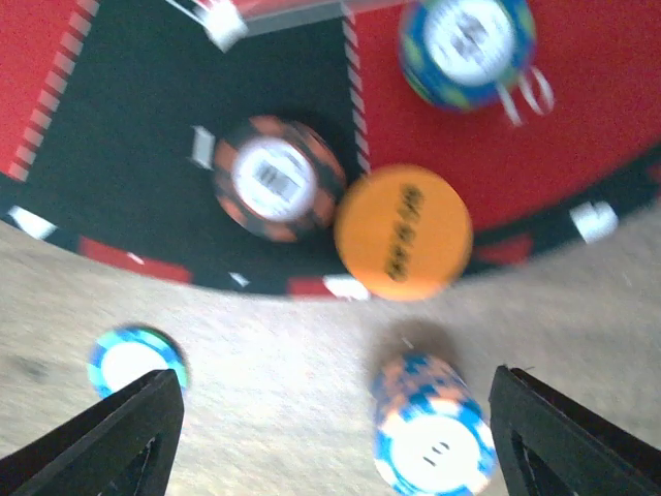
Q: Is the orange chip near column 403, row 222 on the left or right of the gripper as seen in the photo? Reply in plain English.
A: Right, that's it.
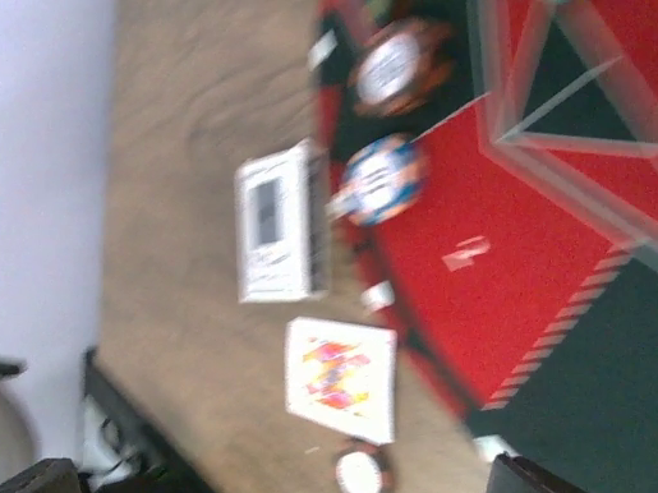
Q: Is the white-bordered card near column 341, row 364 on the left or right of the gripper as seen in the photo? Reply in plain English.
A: Right, that's it.
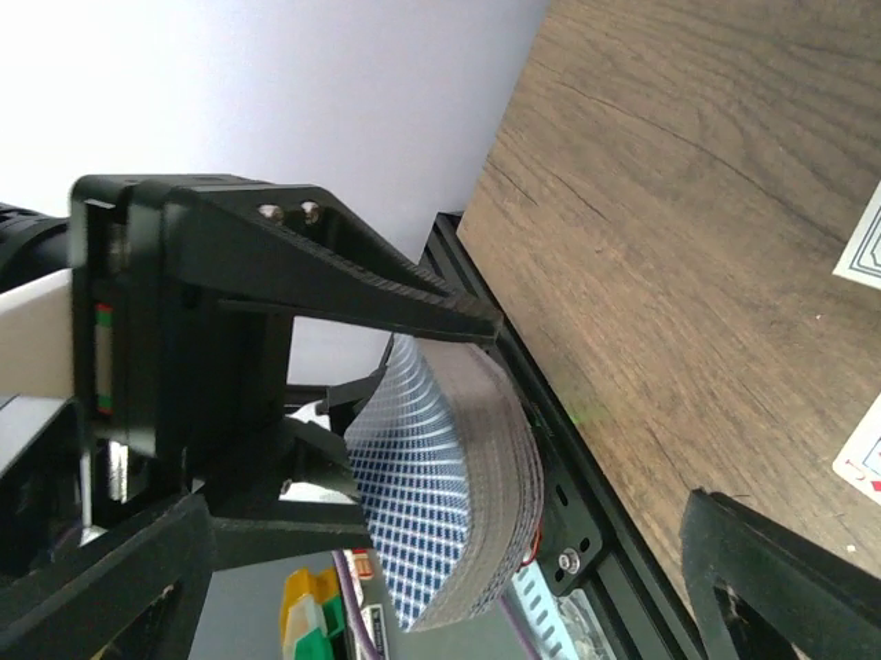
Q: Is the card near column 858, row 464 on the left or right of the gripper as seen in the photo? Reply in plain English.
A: Right, that's it.
